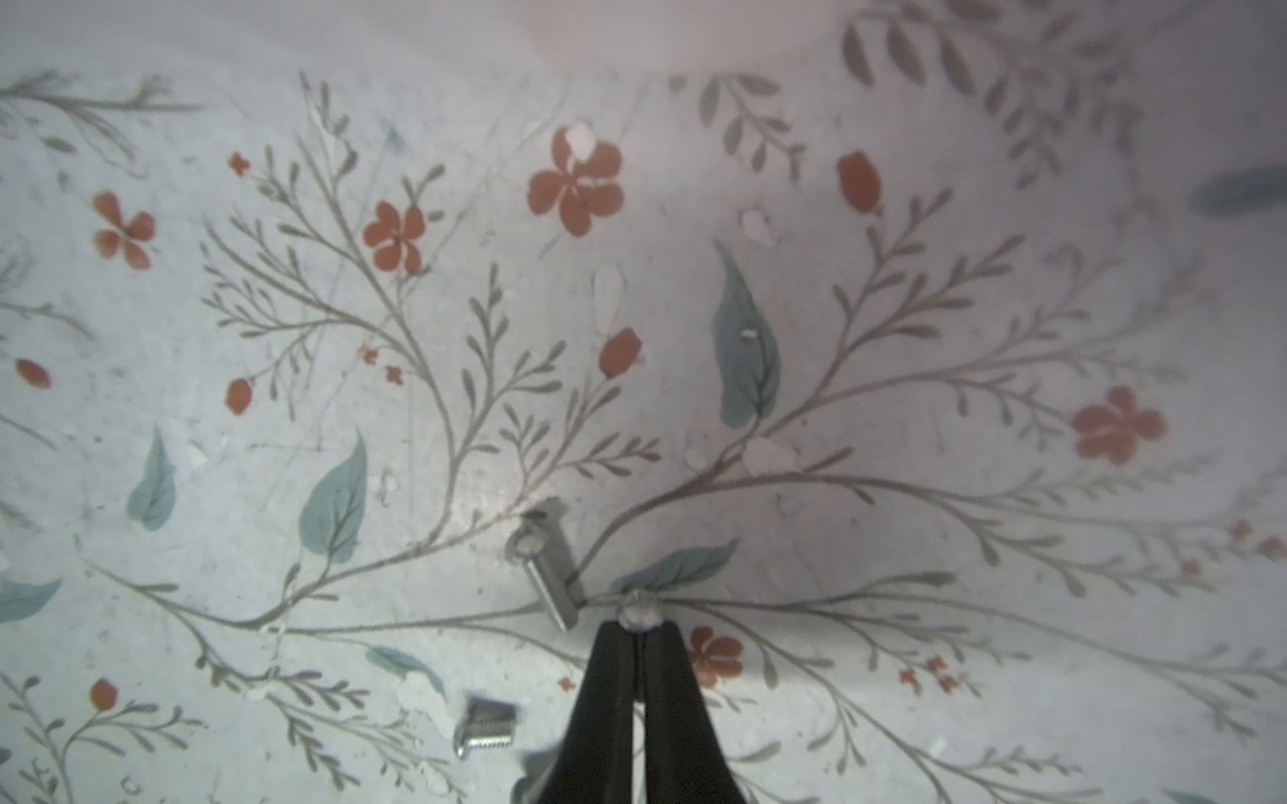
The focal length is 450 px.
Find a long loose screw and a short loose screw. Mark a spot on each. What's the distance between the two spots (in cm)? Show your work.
Long loose screw: at (546, 567), depth ≈ 9.9 cm
Short loose screw: at (483, 725), depth ≈ 11.1 cm
Gap across the image ≈ 4.4 cm
Depth gap = 11.1 - 9.9 = 1.2 cm
Straight-line distance = sqrt(gap across the image^2 + depth gap^2) = sqrt(4.4^2 + 1.2^2) = 4.6 cm
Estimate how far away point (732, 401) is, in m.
0.087
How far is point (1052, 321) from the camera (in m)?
0.079
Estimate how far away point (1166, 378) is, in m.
0.079
